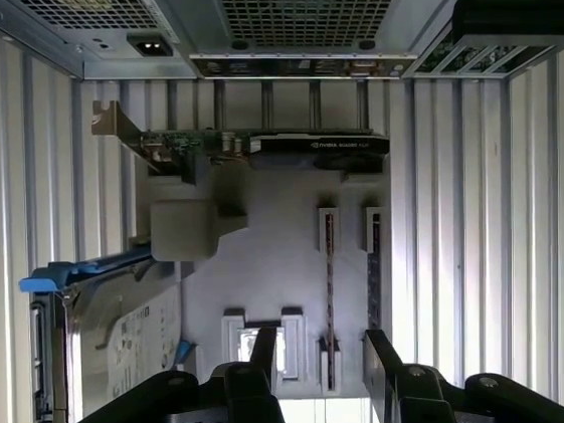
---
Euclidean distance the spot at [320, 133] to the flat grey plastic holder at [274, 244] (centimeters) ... 10.8
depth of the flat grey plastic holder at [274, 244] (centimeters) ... 32.1
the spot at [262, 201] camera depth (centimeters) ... 32.0
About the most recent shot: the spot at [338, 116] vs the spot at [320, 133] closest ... spot at [320, 133]
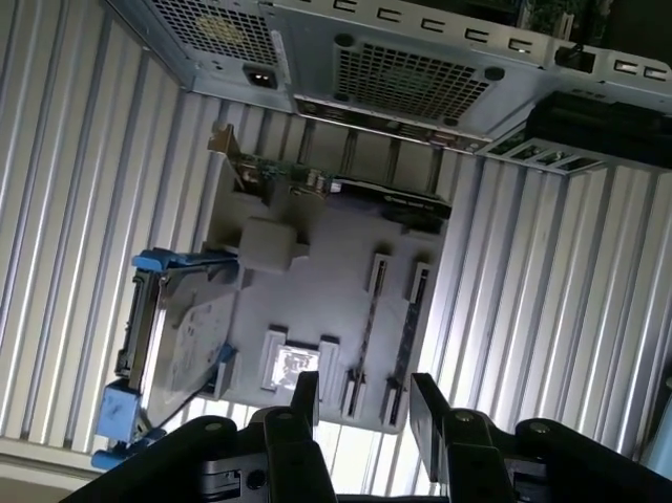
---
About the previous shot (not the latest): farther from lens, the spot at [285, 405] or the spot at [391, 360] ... spot at [285, 405]
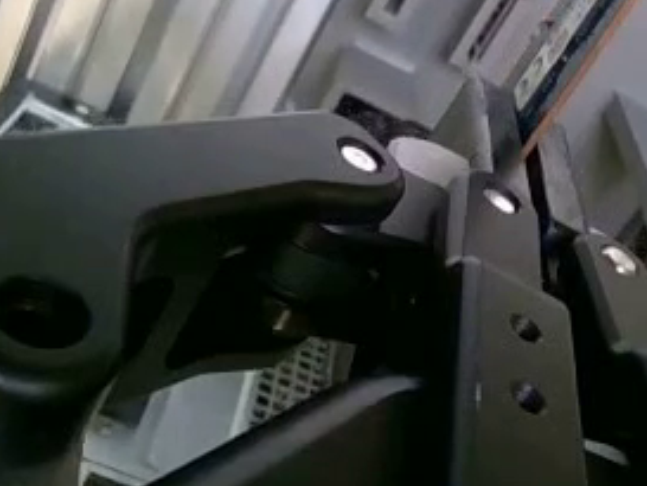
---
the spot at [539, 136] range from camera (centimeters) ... 13.9
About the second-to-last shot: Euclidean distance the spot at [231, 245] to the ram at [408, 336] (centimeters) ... 17.5
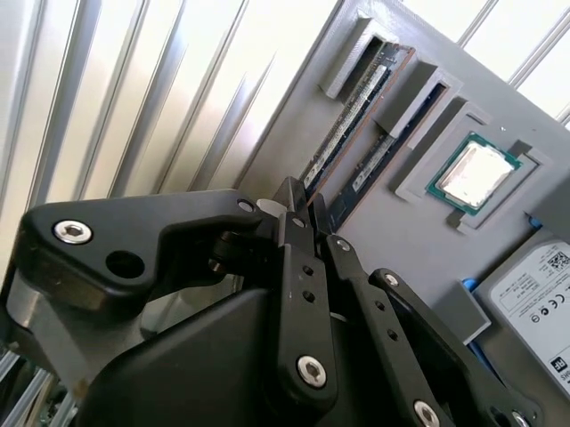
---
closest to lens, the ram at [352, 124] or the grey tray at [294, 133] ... ram
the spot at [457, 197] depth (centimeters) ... 19.3
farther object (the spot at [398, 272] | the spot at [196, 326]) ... spot at [398, 272]
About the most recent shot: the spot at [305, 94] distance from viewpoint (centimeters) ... 17.9
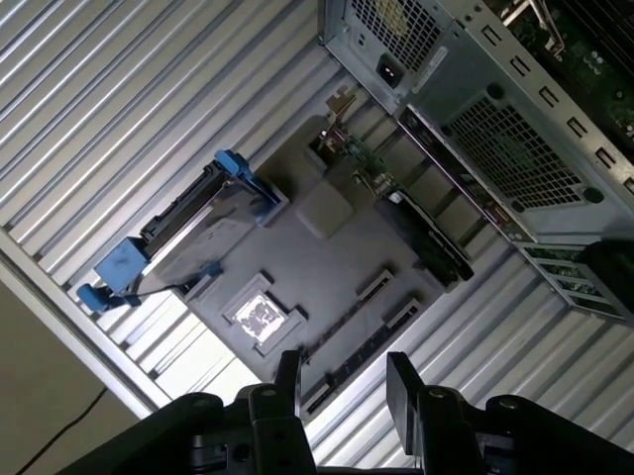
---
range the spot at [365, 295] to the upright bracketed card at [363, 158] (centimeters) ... 11.9
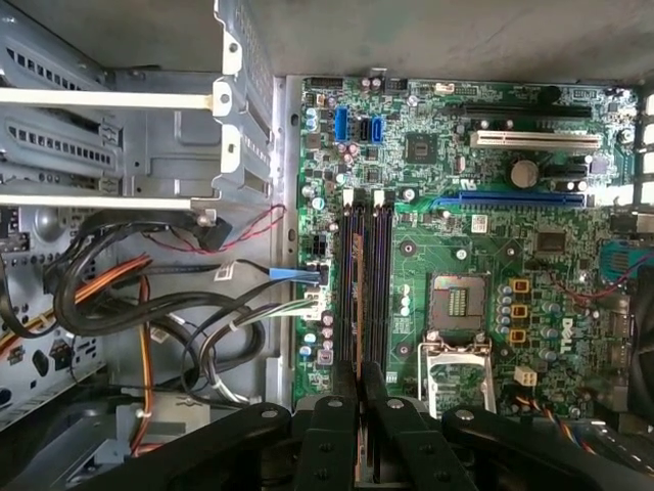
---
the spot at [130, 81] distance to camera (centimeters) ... 29.3
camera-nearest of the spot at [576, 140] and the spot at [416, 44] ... spot at [416, 44]
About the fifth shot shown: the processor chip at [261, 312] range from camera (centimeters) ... 35.8
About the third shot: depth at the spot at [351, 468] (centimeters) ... 7.7
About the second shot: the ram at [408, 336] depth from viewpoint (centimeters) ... 36.3
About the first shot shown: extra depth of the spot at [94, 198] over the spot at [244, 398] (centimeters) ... 23.6
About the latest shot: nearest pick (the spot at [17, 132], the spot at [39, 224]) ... spot at [17, 132]
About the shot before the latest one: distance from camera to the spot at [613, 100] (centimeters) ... 36.4
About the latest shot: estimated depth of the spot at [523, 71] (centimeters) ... 27.0
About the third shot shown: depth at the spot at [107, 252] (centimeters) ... 7.8
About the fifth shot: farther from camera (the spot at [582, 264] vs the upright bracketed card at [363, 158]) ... upright bracketed card at [363, 158]
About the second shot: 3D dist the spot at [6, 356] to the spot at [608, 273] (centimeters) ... 55.6
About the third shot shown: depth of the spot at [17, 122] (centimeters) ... 37.9
